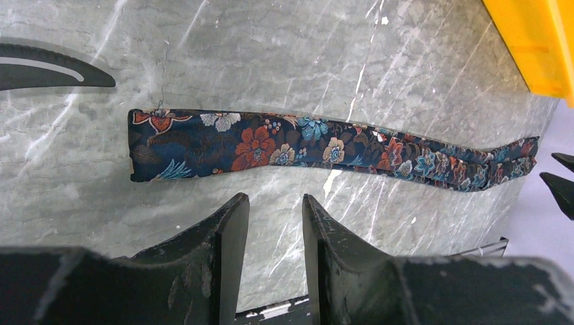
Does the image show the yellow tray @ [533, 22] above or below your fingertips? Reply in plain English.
The yellow tray @ [533, 22] appears above the fingertips in the image.

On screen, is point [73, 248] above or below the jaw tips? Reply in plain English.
Point [73, 248] appears below the jaw tips in the 2D image.

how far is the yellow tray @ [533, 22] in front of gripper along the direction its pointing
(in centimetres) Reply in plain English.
The fingertips would come level with the yellow tray @ [533, 22] after a forward move of 21.8 centimetres.

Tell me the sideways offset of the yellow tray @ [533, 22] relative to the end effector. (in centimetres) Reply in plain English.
The left/right gap between the gripper fingers and the yellow tray @ [533, 22] measures 25.4 centimetres to the right.

